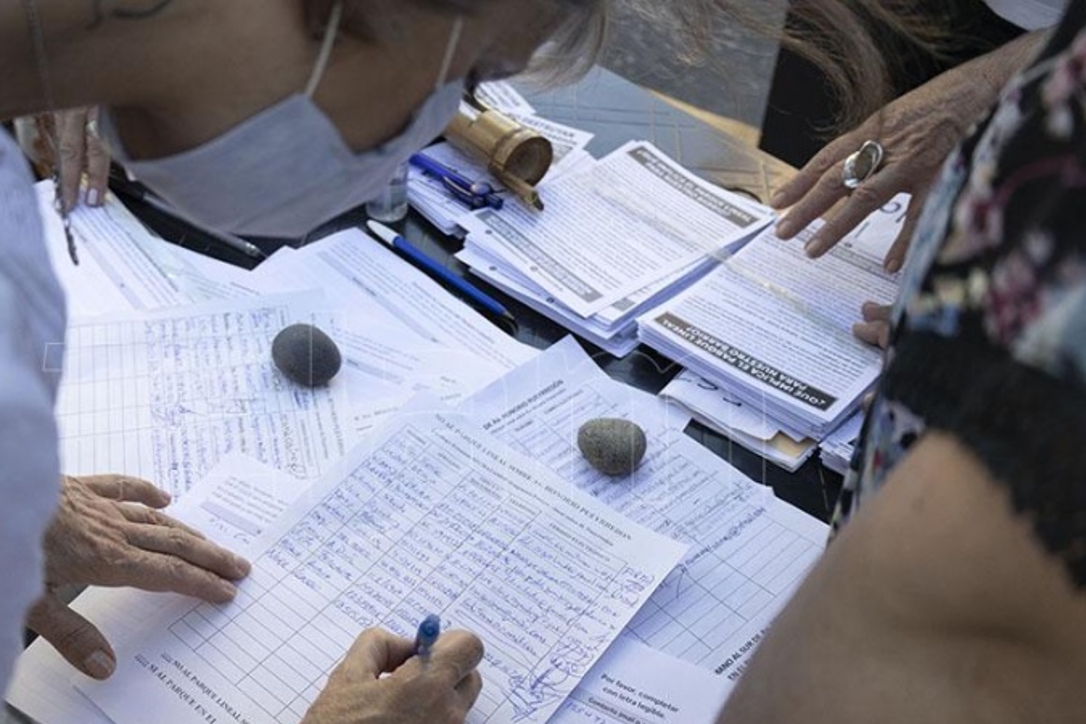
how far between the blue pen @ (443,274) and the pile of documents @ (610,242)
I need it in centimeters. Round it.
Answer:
12cm
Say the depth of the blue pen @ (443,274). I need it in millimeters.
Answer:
1011mm
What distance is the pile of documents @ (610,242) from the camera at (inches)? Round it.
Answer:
41in
